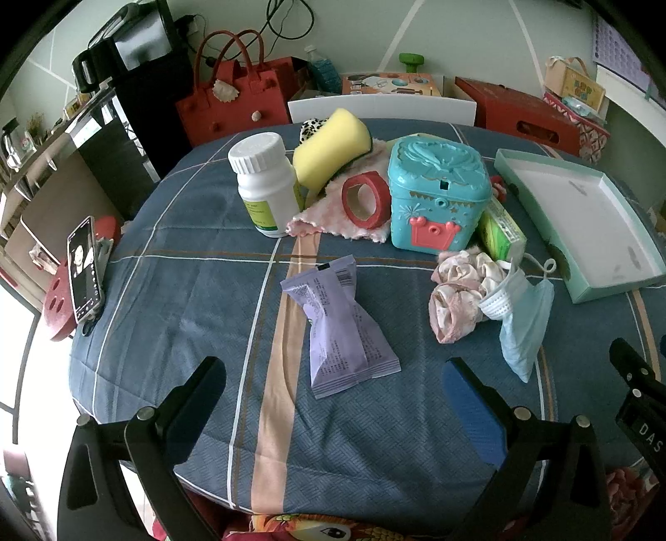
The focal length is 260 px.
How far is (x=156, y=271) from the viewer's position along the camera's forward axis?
26.2 cm

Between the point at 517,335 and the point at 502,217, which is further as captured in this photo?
the point at 502,217

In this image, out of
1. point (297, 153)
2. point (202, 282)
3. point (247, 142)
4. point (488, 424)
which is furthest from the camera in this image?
point (297, 153)

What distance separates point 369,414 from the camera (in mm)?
159

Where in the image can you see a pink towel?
(333, 212)

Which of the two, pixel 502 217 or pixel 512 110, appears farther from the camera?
pixel 512 110

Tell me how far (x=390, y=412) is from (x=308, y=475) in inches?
2.87

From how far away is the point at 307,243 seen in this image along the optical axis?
25.4 centimetres

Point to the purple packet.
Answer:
[346, 329]

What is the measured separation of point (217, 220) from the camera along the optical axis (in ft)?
0.972

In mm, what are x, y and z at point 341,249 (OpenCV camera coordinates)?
(10, -36, 244)

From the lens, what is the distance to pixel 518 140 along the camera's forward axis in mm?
346

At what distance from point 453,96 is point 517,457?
2.580ft

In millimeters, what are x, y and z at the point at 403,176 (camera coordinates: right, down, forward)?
(51, -79, 166)

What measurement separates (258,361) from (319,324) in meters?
0.062

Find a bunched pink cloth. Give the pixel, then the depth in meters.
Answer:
[458, 291], 0.181 meters

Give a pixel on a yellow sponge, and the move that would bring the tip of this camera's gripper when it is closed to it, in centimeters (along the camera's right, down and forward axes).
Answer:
(331, 152), offset (0.0, -18.0, 12.0)

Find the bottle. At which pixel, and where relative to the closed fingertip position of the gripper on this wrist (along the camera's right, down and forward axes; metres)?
(267,183), offset (-0.058, -0.127, 0.081)

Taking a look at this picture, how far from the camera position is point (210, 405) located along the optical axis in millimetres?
87

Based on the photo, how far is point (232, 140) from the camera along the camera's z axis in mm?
448

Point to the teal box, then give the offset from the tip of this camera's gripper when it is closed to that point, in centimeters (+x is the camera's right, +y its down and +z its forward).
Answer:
[435,196], offset (7.4, -9.9, 3.3)

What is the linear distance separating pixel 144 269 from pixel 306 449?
28.8 centimetres

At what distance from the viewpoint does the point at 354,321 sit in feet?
0.565
